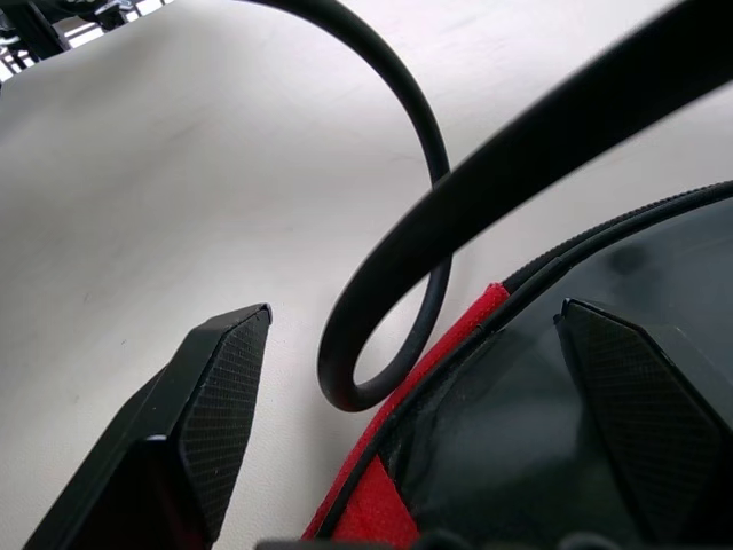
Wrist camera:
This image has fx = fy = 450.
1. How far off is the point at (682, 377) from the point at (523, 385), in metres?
The 3D distance between the point at (523, 385) and the point at (682, 377) comes to 0.035 m.
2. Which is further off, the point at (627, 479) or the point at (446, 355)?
Between the point at (627, 479) and the point at (446, 355), the one lying at greater depth is the point at (446, 355).
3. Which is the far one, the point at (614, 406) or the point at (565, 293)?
Of the point at (614, 406) and the point at (565, 293), the one sitting further away is the point at (565, 293).
